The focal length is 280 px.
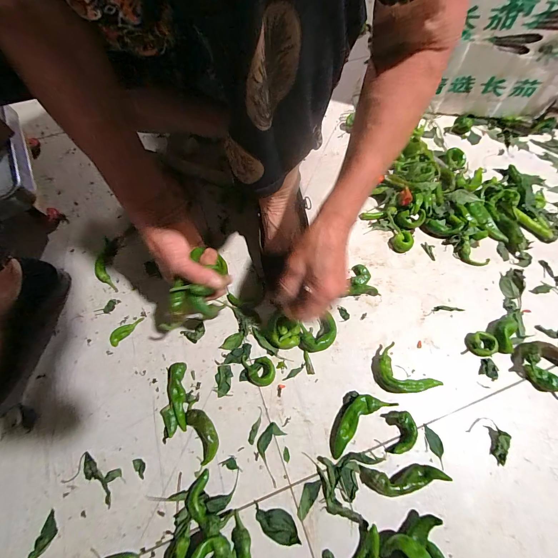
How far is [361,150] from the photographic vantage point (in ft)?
0.981

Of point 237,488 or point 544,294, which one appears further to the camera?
point 544,294

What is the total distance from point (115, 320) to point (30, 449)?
196 millimetres

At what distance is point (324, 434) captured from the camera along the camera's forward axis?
37.6 centimetres

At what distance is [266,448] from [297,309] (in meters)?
0.194

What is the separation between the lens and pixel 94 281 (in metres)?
0.479

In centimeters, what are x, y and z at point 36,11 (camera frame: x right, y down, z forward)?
(-20.1, -22.3, 23.3)

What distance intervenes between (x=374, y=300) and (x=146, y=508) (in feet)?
1.380

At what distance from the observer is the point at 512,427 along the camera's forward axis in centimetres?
37.2

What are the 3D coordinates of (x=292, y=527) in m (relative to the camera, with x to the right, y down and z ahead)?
(0.016, 0.297, 0.334)

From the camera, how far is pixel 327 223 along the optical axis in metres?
0.307

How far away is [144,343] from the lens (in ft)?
1.428

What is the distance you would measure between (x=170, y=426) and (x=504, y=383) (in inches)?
18.52

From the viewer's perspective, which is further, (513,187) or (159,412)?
(513,187)

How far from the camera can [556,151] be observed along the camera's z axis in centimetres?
58.4

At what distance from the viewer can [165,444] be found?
1.238 ft

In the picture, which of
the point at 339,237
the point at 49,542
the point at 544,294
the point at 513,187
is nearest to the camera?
the point at 339,237

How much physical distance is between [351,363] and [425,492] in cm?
17.0

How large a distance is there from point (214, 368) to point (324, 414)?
0.171 metres

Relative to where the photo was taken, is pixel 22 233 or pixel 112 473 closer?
pixel 112 473

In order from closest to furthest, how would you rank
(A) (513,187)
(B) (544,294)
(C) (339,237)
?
1. (C) (339,237)
2. (B) (544,294)
3. (A) (513,187)

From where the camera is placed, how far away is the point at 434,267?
47.4 centimetres

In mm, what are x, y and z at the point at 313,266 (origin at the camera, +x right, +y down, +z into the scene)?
(39, -14, 311)
